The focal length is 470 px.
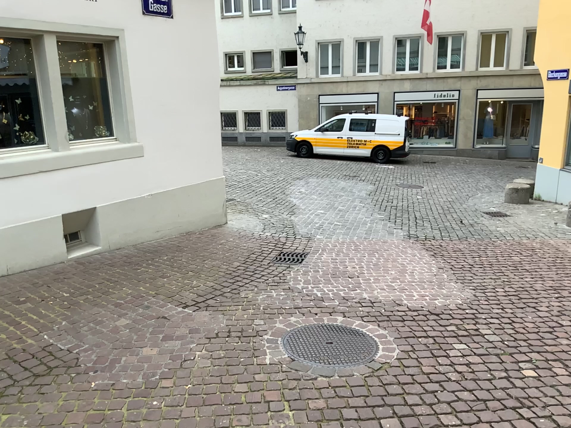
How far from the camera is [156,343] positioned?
346 centimetres

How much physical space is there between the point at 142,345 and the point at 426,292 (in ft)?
8.86

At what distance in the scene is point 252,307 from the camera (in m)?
4.16

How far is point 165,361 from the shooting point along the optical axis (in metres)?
3.20

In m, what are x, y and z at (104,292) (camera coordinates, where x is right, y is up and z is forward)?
(-1.66, -0.74, 4.48)

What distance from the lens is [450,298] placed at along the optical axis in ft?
14.6

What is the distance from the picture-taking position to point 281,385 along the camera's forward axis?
2.91 meters

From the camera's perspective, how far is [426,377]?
9.92 feet

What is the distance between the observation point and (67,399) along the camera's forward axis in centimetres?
274

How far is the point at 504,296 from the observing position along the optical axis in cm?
450

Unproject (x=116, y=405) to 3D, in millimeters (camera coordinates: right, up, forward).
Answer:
(-931, -1083, 2680)

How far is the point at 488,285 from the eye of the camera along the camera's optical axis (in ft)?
15.8

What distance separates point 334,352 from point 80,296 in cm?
245

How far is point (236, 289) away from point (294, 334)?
1.10 m

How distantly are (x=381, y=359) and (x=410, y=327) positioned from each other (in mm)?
637

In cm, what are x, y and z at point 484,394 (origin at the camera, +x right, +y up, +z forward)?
(121, -108, 282)
